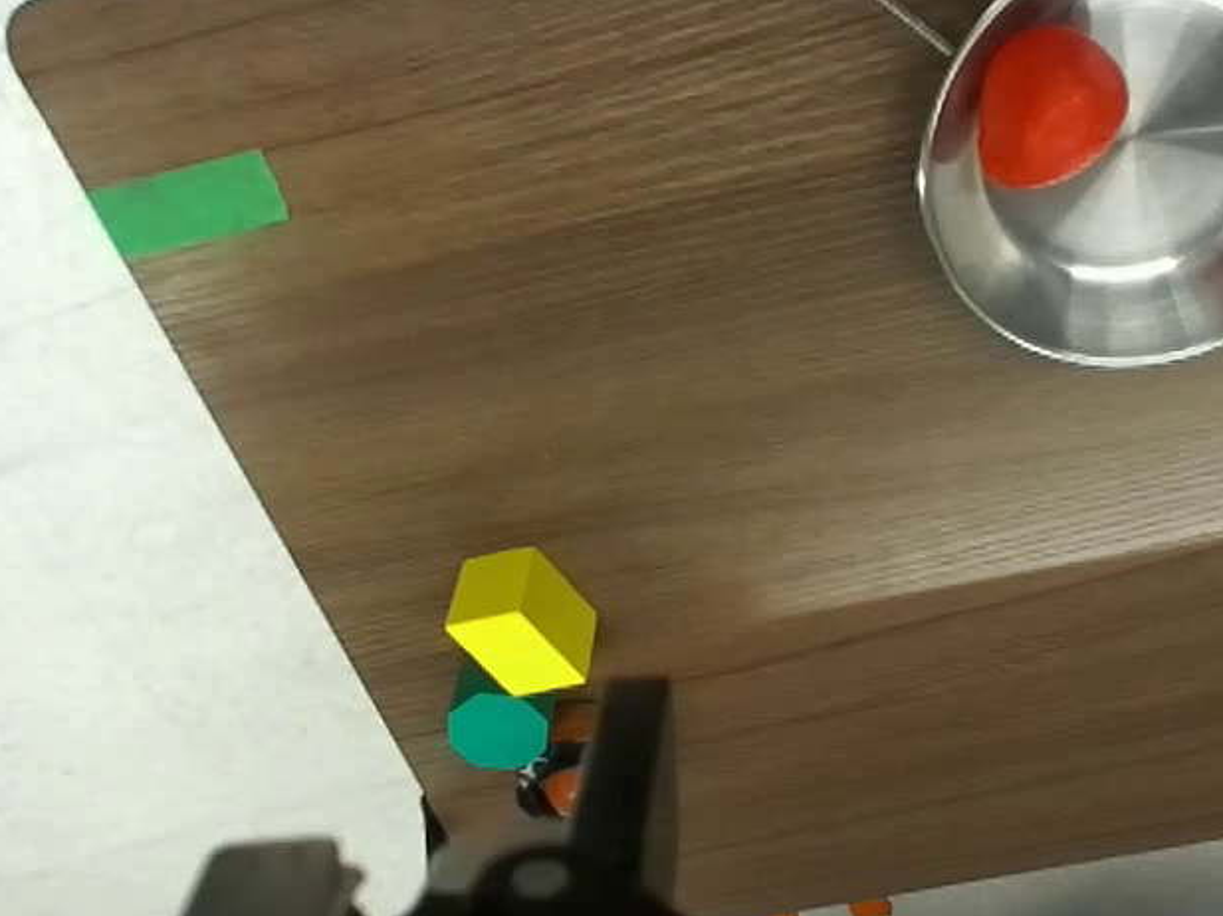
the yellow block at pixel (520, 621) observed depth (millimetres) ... 510
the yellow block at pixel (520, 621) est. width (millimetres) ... 43
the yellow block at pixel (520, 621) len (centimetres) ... 6.2
